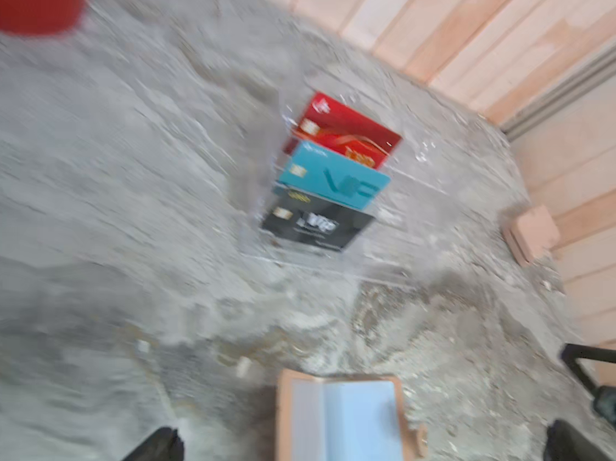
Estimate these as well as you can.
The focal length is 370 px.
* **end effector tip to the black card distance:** 8.2 in
